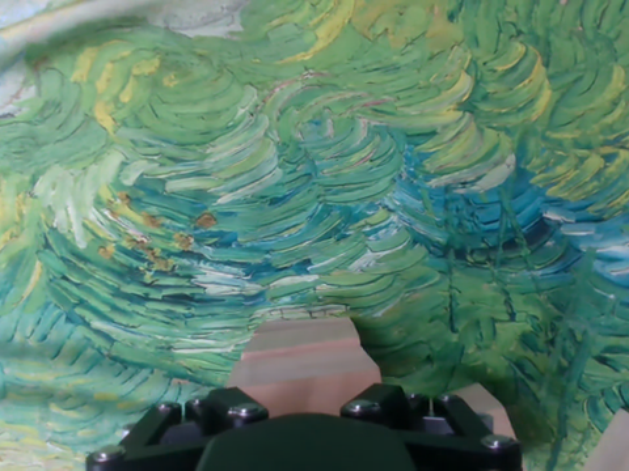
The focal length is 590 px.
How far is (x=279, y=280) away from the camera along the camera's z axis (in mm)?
399

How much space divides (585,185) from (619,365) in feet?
0.400

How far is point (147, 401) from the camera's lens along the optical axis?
39.8cm

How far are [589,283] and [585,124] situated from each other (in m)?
0.106

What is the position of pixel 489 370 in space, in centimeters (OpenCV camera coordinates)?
(11.6, 9.0, 39.5)

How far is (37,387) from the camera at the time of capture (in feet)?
1.311

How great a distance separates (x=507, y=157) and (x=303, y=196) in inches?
5.51

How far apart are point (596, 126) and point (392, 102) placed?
137 millimetres

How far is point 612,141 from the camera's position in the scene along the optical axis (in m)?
0.397

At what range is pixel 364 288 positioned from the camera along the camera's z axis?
0.396 metres

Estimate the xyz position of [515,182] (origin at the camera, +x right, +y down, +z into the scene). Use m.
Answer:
(0.135, -0.036, 0.397)

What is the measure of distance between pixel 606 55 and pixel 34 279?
41.4cm

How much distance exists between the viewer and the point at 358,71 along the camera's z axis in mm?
402

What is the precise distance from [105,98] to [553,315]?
33.6cm

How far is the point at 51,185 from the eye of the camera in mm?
403

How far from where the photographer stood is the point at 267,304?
1.309ft

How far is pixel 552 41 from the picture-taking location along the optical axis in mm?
400

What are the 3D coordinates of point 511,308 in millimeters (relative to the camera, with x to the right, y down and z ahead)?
(132, 49, 397)
